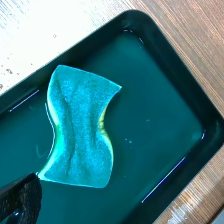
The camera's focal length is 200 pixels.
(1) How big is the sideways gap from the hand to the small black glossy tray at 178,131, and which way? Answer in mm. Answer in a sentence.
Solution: Measured sideways from the fingers, the position of the small black glossy tray at 178,131 is 49 millimetres to the right.
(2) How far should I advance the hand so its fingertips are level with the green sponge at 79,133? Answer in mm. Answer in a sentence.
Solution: Moving straight along its axis, the tool tip reaches the level of the green sponge at 79,133 after 95 millimetres.
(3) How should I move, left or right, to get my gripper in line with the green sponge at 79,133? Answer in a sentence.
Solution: To line up with the green sponge at 79,133, the gripper must shift left.
